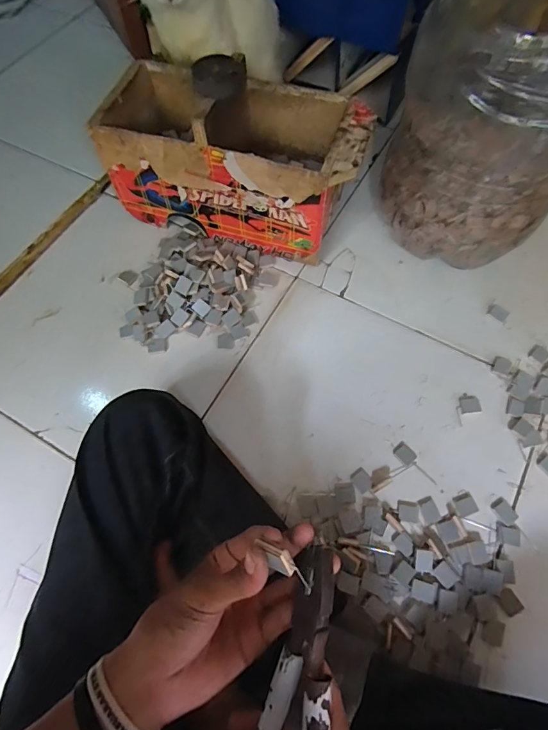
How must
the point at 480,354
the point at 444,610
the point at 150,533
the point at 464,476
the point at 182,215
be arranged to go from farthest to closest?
the point at 182,215, the point at 480,354, the point at 464,476, the point at 444,610, the point at 150,533

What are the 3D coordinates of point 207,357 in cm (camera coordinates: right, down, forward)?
(-9.6, -1.0, 61.4)

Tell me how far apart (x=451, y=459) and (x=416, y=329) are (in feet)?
0.633

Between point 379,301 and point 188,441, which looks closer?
point 188,441

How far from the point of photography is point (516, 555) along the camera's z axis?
0.491m

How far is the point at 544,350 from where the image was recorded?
602 millimetres

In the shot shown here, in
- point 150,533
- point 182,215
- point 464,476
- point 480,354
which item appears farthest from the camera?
point 182,215

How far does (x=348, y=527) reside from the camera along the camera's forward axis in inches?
19.96

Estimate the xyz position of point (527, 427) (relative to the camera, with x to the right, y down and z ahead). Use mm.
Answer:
(330, 81, 556)

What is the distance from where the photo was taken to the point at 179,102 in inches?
26.74

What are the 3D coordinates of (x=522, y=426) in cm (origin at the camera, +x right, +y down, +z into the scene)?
(32.5, 8.0, 55.7)

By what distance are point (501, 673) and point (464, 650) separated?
4.7cm

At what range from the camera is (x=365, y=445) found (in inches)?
22.00

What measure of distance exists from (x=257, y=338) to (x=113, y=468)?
0.915ft

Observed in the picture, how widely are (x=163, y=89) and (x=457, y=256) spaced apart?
510 millimetres

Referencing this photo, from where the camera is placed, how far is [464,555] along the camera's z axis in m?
0.496

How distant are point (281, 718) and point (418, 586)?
0.265 metres

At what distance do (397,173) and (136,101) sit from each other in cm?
39.3

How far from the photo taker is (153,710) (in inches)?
10.46

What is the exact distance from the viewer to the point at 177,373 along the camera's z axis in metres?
0.607

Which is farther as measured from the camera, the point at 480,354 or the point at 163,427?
the point at 480,354

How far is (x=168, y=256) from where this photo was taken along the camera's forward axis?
669 millimetres

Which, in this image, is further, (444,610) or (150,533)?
(444,610)
